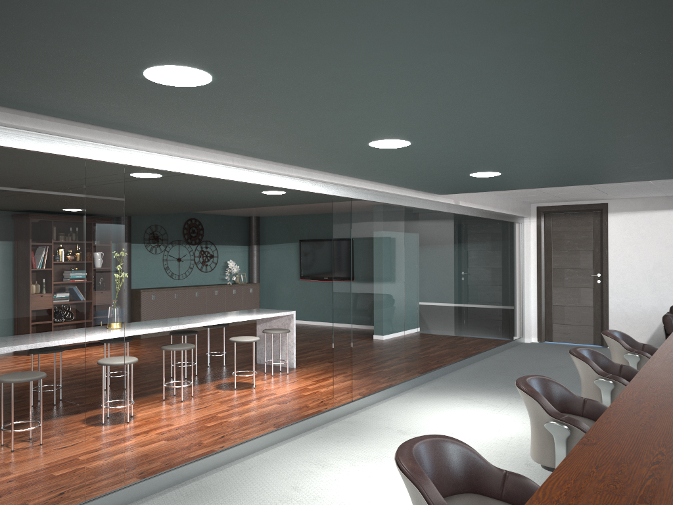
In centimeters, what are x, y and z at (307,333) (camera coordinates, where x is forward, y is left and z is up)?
(1043, 51, -144)

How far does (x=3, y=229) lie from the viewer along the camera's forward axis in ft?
8.86

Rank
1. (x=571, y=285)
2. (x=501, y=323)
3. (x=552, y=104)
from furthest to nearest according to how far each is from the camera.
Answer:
(x=571, y=285), (x=501, y=323), (x=552, y=104)

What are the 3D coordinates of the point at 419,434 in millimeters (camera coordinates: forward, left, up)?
(4468, -637, -1393)

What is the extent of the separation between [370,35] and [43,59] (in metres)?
1.11

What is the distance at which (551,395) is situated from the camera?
293cm

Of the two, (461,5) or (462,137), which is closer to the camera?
(461,5)

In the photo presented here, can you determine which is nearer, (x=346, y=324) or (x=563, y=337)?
(x=346, y=324)

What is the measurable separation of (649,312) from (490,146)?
6.11 metres

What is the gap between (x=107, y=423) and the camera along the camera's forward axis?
315cm

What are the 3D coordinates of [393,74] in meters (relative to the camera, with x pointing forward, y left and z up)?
(2.15, -0.21, 0.65)

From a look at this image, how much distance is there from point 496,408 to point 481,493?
348cm

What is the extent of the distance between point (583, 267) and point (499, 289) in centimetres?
159

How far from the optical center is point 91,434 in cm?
307

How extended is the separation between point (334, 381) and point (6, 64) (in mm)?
3564

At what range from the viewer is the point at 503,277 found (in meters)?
8.44

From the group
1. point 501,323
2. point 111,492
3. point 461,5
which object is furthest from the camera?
point 501,323

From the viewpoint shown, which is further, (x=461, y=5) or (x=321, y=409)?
(x=321, y=409)

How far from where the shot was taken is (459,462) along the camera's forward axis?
194 cm

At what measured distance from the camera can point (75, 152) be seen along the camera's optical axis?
9.77 ft

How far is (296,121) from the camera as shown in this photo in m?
2.89

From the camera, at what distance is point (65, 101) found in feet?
8.20

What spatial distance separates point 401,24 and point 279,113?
1131 millimetres
